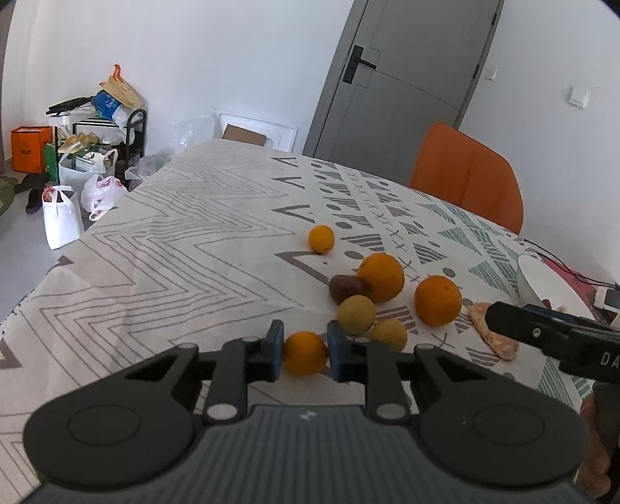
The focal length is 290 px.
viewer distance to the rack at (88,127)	1.24 metres
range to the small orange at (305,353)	0.13 metres
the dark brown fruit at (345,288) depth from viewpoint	0.20 metres
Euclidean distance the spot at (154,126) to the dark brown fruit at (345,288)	1.79 metres
